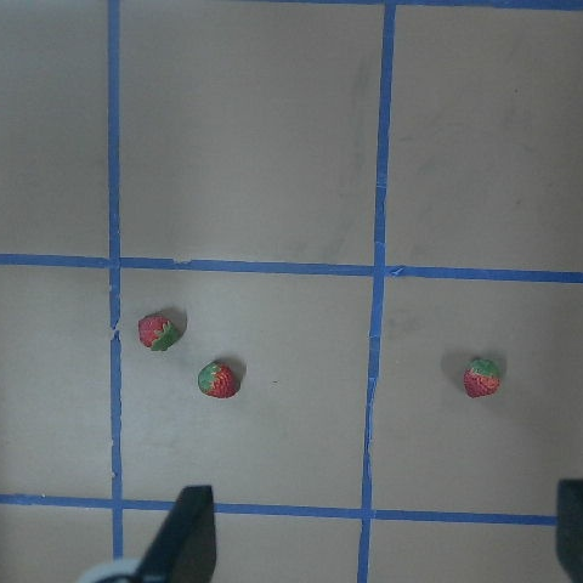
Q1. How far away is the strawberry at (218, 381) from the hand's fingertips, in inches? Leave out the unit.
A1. 14.5

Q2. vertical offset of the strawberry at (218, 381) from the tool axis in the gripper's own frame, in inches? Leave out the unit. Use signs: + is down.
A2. 2.3

